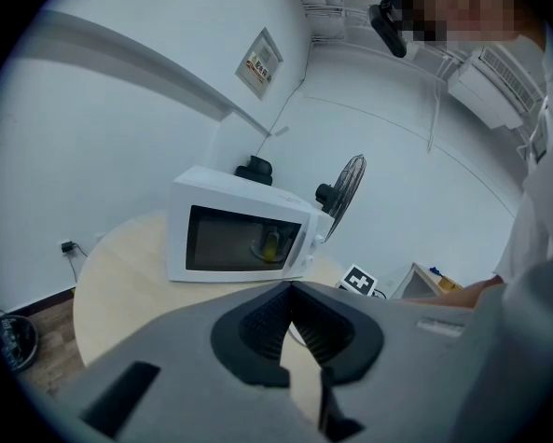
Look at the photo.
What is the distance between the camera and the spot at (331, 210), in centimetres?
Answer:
About 108.7 cm.
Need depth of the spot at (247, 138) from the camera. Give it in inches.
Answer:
Maybe 50.8 in.
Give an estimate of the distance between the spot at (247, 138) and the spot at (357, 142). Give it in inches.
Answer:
approx 46.8 in
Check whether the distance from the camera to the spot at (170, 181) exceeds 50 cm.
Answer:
yes
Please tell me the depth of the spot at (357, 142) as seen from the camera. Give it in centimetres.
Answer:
Maybe 126.8 cm.
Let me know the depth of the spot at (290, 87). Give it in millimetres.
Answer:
Looks like 1279 mm.
